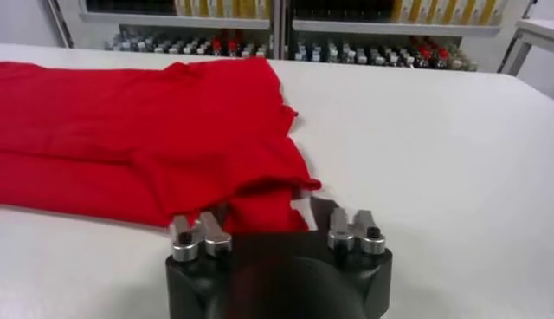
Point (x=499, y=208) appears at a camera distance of 26.3 cm.
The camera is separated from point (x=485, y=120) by 39.4 cm.
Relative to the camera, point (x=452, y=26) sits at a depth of 120.1 cm.
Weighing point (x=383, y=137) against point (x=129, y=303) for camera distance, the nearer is point (x=129, y=303).
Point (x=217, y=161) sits 28.9 cm from the camera.
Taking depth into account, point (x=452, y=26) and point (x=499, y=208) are 123.9 cm apart.
